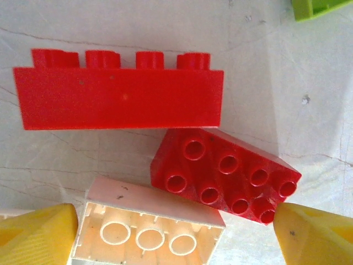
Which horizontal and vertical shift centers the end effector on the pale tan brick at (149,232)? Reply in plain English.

The offset is 0.5 inches left and 0.5 inches down.

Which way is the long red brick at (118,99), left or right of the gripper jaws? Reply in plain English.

left

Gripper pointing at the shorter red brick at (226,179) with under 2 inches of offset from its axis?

Yes.

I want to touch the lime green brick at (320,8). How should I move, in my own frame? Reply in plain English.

2.2 inches right, 3.1 inches up and 1.1 inches forward, relative to the hand.

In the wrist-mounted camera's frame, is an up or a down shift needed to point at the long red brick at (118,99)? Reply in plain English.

The gripper should go up.

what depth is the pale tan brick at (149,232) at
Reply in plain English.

Roughly 4.0 inches.

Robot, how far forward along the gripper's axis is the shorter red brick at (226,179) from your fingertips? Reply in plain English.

Around 0.4 inches forward.

